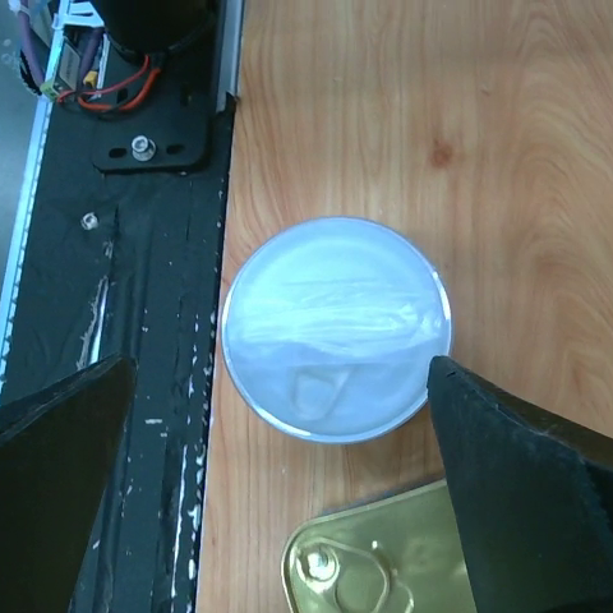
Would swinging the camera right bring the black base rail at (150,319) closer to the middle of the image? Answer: no
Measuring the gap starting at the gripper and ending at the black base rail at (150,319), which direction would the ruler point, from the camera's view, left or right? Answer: left
